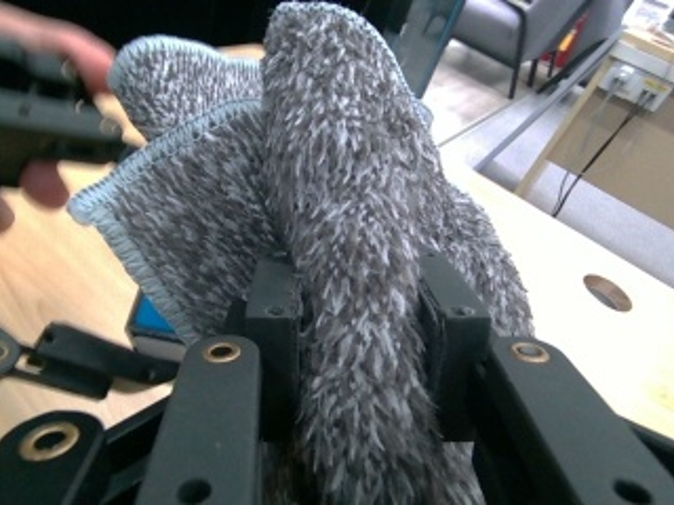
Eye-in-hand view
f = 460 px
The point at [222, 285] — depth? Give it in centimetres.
Approximately 10.2 centimetres.
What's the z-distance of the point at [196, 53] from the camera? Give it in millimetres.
About 139 millimetres from the camera.
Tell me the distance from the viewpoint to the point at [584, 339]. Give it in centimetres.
That's 39.3 centimetres.
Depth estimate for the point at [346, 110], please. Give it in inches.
Estimated at 3.8 inches.
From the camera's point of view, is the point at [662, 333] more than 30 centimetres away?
Yes
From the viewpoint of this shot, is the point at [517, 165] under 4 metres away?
Yes
